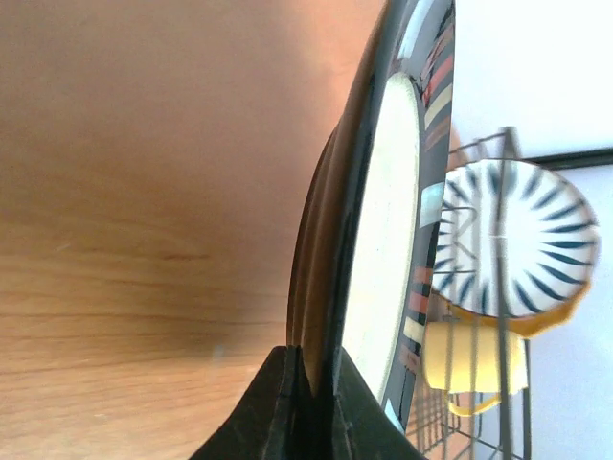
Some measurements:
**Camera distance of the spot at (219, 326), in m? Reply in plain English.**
From the viewpoint of this photo, the spot at (219, 326) is 0.210 meters away.

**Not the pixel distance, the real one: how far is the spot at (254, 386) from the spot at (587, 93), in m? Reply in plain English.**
distance from the spot at (254, 386) to the spot at (587, 93) is roughly 0.793 meters

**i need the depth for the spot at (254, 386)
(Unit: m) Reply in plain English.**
The spot at (254, 386) is at a depth of 0.070 meters.

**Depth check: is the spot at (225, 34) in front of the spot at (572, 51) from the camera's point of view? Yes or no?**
Yes

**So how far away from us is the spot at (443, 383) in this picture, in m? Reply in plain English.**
Measured from the camera, the spot at (443, 383) is 0.443 meters away.

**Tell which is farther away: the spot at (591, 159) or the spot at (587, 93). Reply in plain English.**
Of the spot at (591, 159) and the spot at (587, 93), the one sitting further away is the spot at (591, 159).

